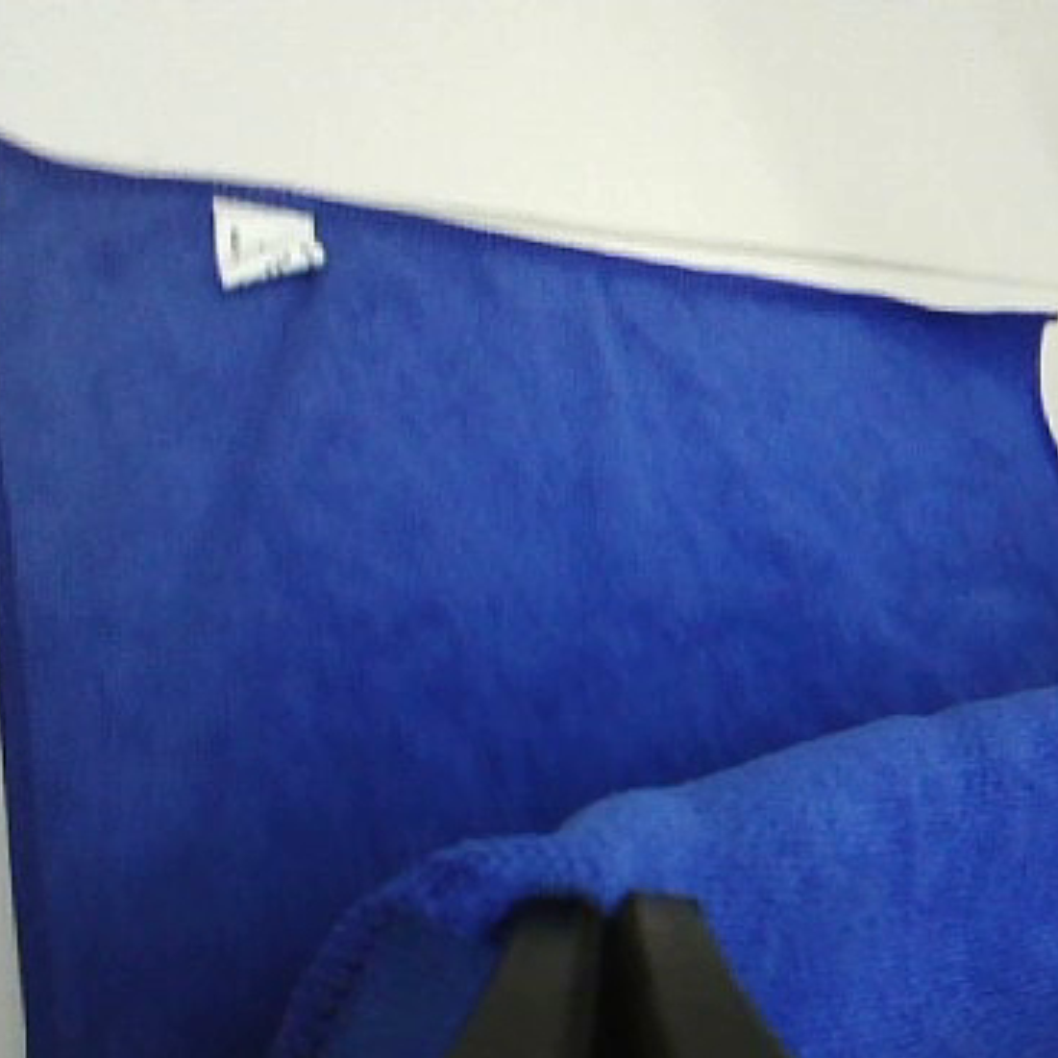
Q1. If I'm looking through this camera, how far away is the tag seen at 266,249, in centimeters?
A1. 34.3 centimeters

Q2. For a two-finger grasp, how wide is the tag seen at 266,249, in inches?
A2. 1.0 inches

